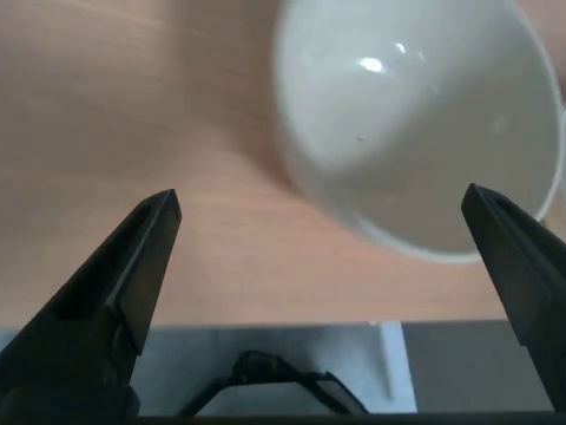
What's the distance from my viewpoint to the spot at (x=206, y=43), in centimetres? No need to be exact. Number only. 18
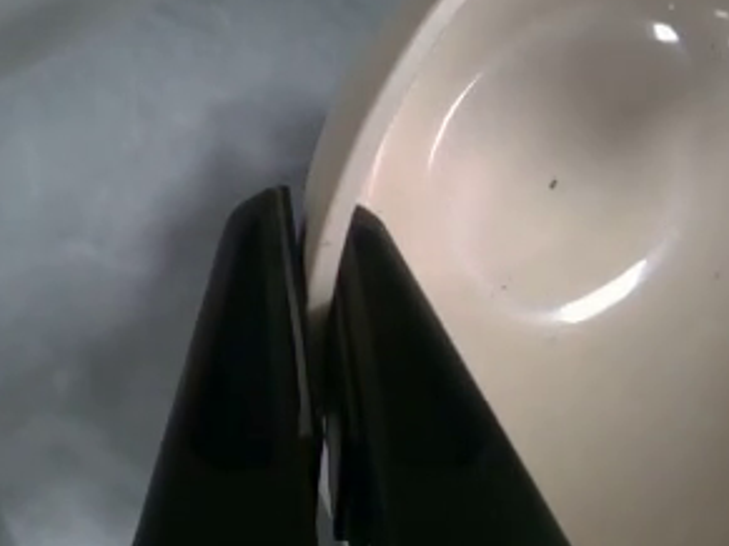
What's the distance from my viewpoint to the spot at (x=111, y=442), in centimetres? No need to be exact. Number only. 72
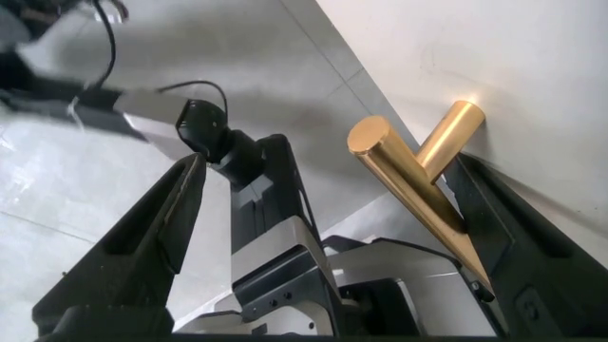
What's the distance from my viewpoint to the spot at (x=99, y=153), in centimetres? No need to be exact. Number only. 62
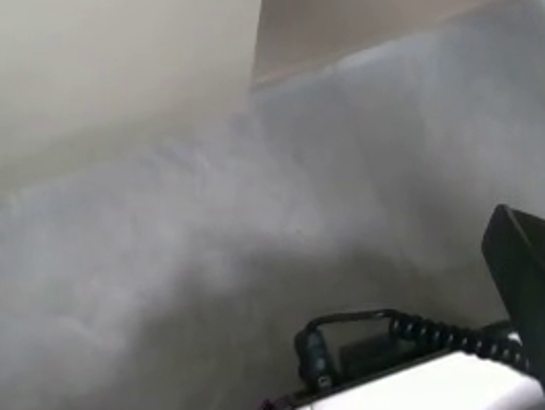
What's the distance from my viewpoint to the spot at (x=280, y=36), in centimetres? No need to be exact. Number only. 64
